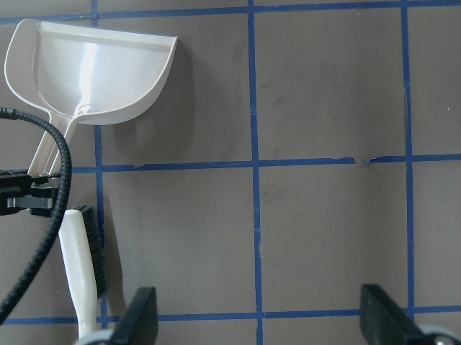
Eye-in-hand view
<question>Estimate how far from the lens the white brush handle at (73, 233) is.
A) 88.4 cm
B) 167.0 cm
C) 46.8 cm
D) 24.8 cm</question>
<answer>C) 46.8 cm</answer>
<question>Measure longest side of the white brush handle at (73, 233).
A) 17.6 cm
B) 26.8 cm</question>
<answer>A) 17.6 cm</answer>
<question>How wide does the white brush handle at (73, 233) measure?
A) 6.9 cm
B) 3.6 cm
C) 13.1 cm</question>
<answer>B) 3.6 cm</answer>
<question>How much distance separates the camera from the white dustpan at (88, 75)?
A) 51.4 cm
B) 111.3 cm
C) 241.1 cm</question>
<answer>A) 51.4 cm</answer>
